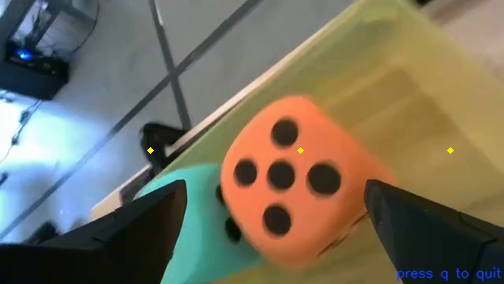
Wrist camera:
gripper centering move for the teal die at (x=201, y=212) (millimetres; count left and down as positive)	(+44, +41)
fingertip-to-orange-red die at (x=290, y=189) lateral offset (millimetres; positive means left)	-8
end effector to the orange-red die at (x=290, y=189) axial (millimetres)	16
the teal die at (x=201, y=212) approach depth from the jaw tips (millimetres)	41
